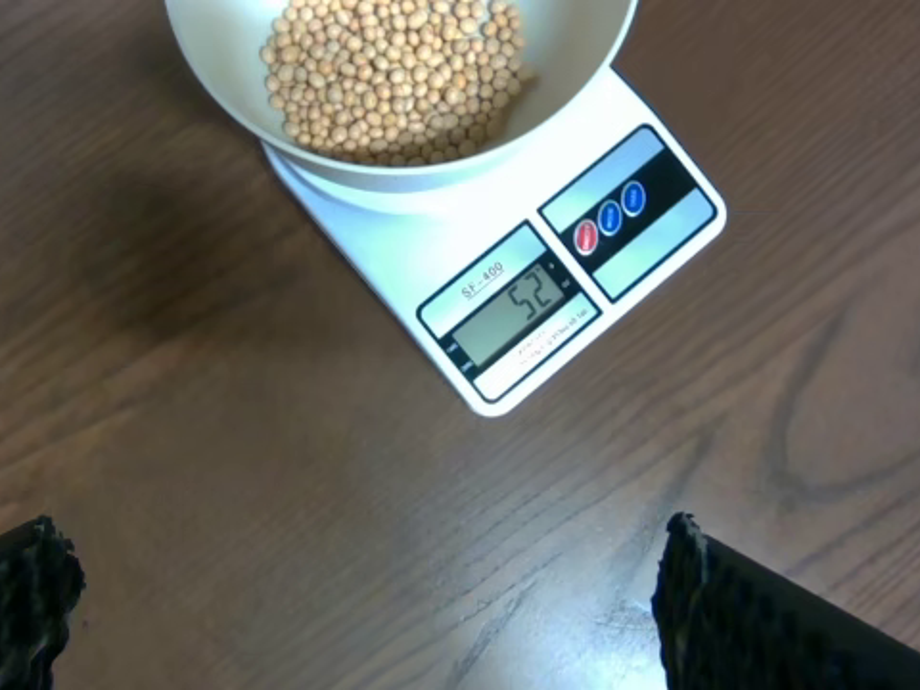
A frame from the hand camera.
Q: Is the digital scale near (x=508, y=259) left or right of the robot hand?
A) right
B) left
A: A
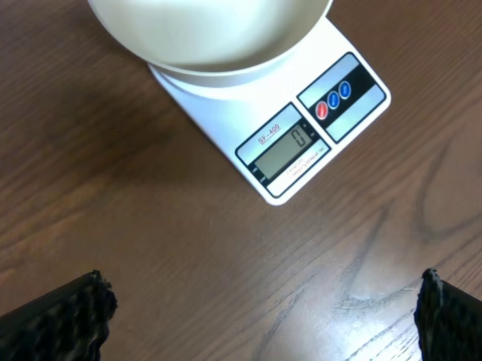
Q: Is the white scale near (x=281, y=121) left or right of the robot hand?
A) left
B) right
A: B
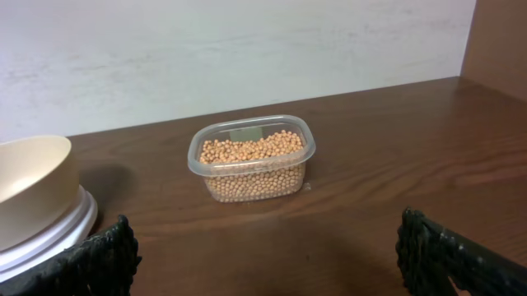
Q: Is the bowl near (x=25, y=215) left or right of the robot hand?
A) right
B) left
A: B
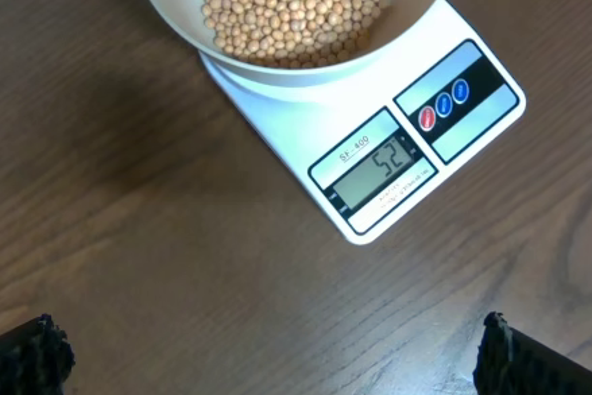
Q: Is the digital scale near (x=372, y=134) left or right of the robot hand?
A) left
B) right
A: B
